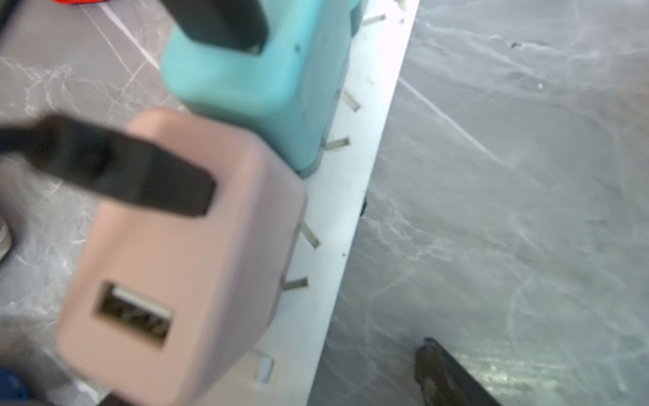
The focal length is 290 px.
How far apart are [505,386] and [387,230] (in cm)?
5.8

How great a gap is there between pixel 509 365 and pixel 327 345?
0.192ft

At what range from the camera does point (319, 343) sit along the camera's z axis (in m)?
0.106

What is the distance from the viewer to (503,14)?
119 millimetres

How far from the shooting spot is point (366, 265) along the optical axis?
0.358ft

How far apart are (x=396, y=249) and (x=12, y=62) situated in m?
0.207

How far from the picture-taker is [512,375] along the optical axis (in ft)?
0.335

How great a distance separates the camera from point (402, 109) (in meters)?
0.116

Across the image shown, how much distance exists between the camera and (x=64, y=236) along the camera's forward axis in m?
0.119

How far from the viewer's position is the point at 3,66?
0.438 feet

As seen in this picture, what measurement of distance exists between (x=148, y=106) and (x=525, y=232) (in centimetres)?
15.9

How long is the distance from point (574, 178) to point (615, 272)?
30mm

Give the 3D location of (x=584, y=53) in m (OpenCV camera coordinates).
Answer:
(0.095, -0.051, 0.115)

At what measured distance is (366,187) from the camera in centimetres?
11.2

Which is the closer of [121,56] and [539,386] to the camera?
[539,386]

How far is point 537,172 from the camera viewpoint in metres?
0.110

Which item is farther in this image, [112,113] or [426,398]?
[112,113]

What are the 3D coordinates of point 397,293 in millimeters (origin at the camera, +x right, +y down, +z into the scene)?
(25, 29, 107)

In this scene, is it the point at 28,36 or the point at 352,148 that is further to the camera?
the point at 28,36

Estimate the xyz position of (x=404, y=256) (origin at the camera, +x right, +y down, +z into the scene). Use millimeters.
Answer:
(28, 18, 109)
